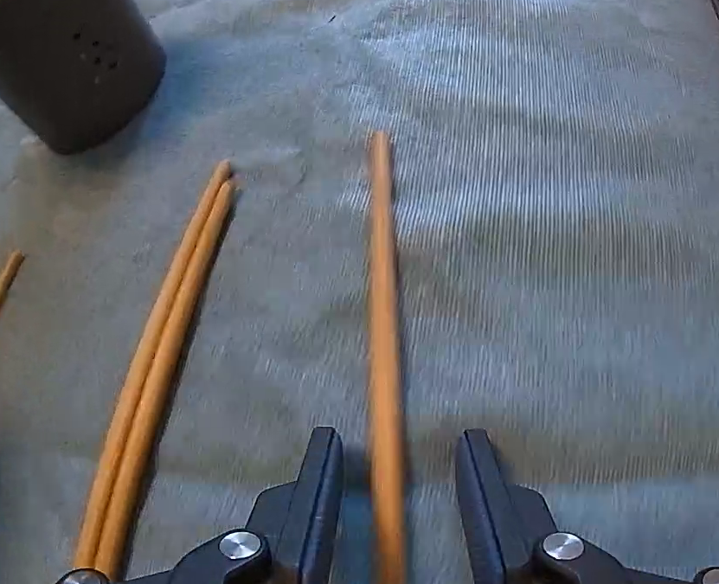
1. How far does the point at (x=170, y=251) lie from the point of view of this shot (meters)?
0.174 m
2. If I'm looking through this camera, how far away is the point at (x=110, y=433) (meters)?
0.145 m
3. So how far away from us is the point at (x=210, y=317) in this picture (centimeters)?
15.8 cm
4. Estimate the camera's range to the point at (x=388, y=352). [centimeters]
13.8 cm
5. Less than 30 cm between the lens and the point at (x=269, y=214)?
yes
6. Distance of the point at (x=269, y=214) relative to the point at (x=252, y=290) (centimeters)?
2.7 cm
